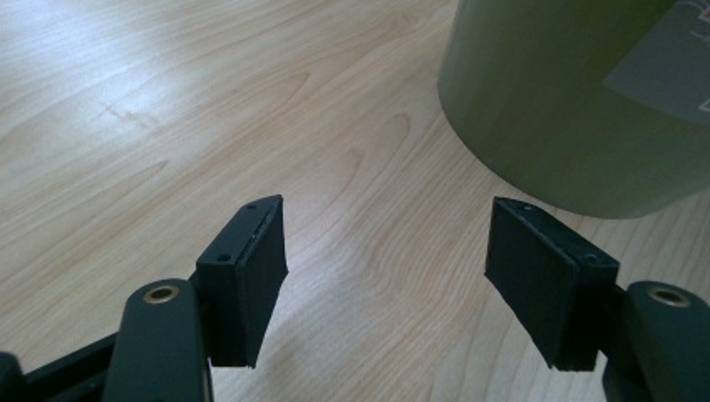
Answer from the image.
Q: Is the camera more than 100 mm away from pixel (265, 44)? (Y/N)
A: Y
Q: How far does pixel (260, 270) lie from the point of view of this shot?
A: 8.2 cm from the camera.
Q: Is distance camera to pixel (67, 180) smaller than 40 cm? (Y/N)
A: Y
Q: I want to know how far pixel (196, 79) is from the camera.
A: Its depth is about 20.7 cm.
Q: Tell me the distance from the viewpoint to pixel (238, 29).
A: It's roughly 23.7 cm from the lens.
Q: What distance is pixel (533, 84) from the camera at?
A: Looks like 15.7 cm.
